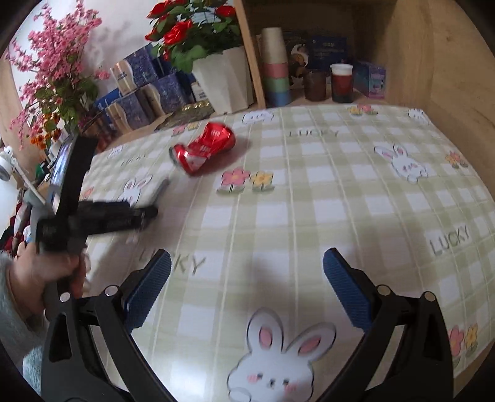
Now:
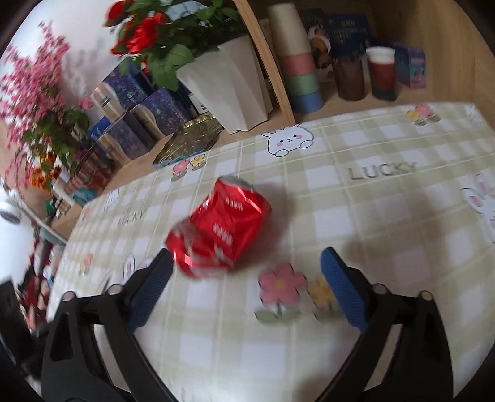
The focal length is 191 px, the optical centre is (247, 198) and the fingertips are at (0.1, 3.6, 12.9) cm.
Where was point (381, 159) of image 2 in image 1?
[313, 128]
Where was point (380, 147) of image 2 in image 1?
[315, 122]
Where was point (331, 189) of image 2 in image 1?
[275, 139]
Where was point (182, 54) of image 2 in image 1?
[199, 52]
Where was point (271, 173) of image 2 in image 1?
[241, 131]
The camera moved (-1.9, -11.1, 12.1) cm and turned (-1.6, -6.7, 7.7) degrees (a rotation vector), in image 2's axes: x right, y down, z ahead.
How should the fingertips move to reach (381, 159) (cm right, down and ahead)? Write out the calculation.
Match in image 1: (313, 128)
Lens distortion: too large to triangulate
Depth ≈ 18.4 cm
Right of the camera ≈ 16.0 cm
Down from the camera ≈ -4.6 cm
Offset = (right, down, depth) - fingertips = (16.0, -4.6, 18.4) - (0.1, 3.6, 12.9) = (15.9, -8.2, 5.5) cm
If I closed now, would that point be between the fingertips? no
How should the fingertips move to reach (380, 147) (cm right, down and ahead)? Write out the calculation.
Match in image 1: (315, 122)
Lens distortion: too large to triangulate
Depth ≈ 19.6 cm
Right of the camera ≈ 17.0 cm
Down from the camera ≈ -6.5 cm
Offset = (right, down, depth) - fingertips = (17.0, -6.5, 19.6) - (0.1, 3.6, 12.9) = (16.9, -10.1, 6.7) cm
If I closed now, would that point be between the fingertips? no
